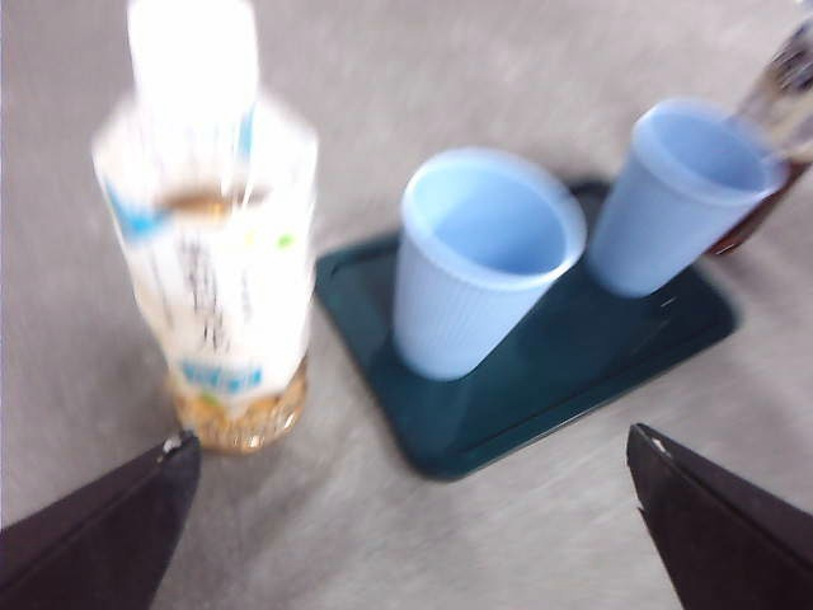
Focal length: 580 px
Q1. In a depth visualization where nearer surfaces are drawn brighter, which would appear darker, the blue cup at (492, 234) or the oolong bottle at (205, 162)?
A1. The blue cup

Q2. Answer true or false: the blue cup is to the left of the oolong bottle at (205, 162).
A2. False

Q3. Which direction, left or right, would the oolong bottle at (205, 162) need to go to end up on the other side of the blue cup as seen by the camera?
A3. Right

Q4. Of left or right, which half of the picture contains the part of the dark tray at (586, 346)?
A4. Right

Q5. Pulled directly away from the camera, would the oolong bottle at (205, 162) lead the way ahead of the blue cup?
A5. No

